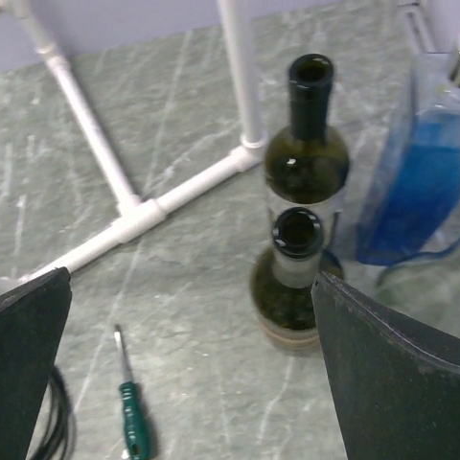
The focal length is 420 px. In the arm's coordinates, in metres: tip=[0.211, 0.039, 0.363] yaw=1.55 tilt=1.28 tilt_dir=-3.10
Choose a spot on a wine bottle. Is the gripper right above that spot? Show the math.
Wine bottle: pixel (286, 268)
Spot straight below the gripper: (268, 365)
Error right in the picture ~ 0.032 m
Error up in the picture ~ 0.032 m
Picture right, in the arm's axes = (cos(yaw), sin(yaw)) = (cos(1.55), sin(1.55)) = (0.021, 1.000)
Picture up, in the arm's axes = (-sin(yaw), cos(yaw)) = (-1.000, 0.021)
Move = error right * picture right + error up * picture up = 0.032 * (0.021, 1.000) + 0.032 * (-1.000, 0.021) = (-0.031, 0.033) m
New position = tip + move = (0.211, 0.039) + (-0.031, 0.033) = (0.180, 0.072) m
Length of the move = sqrt((-0.031)**2 + 0.033**2) = 0.045 m
Lined up (within 0.02 m)? 0.045 >= 0.02, so no
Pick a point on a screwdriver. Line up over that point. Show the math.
Screwdriver: pixel (136, 433)
Spot straight below the gripper: (268, 365)
Error right in the picture ~ -0.145 m
Error up in the picture ~ -0.071 m
Picture right, in the arm's axes = (cos(yaw), sin(yaw)) = (cos(1.55), sin(1.55)) = (0.021, 1.000)
Picture up, in the arm's axes = (-sin(yaw), cos(yaw)) = (-1.000, 0.021)
Move = error right * picture right + error up * picture up = -0.145 * (0.021, 1.000) + (-0.071) * (-1.000, 0.021) = (0.068, -0.146) m
New position = tip + move = (0.211, 0.039) + (0.068, -0.146) = (0.279, -0.107) m
Length of the move = sqrt(0.068**2 + (-0.146)**2) = 0.161 m
Lined up before moving (within 0.02 m)? 0.161 >= 0.02, so no
